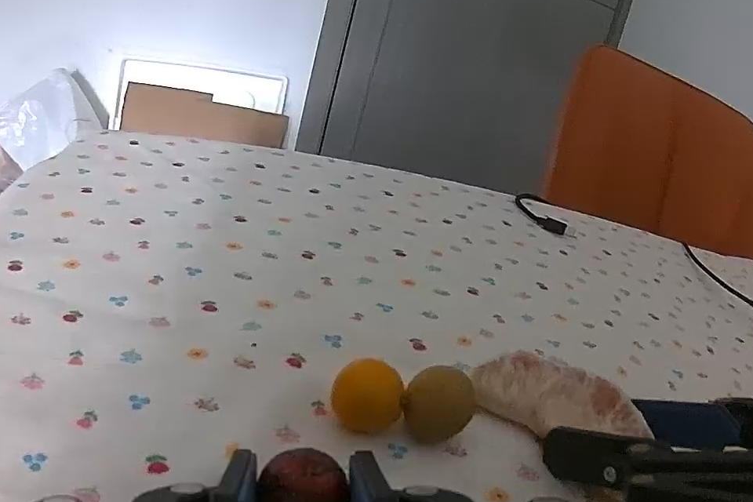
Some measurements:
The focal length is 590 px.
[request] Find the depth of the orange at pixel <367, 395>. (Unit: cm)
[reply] approximately 18.8 centimeters
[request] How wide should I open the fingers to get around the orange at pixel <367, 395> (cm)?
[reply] approximately 2.4 centimeters
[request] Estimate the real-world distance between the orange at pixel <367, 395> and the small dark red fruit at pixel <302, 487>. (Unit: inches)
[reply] approximately 2.3 inches
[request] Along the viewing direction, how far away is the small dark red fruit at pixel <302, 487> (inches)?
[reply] approximately 5.3 inches
